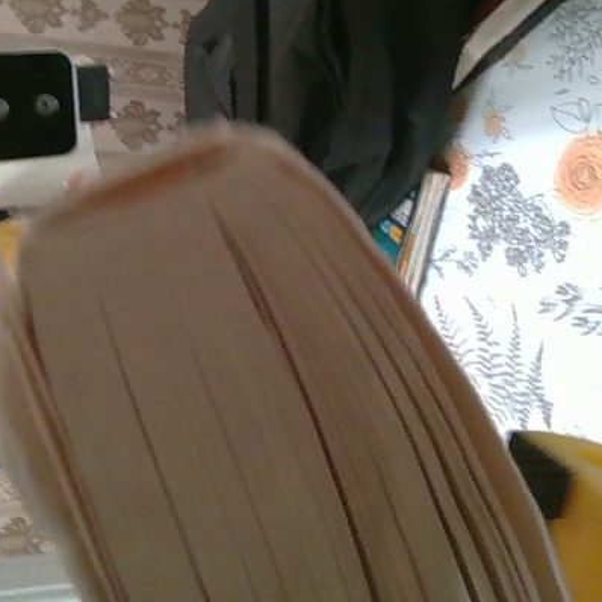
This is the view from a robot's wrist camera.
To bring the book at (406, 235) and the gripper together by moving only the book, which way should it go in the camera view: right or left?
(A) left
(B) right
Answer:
A
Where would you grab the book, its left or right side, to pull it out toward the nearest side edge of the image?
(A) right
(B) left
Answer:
A
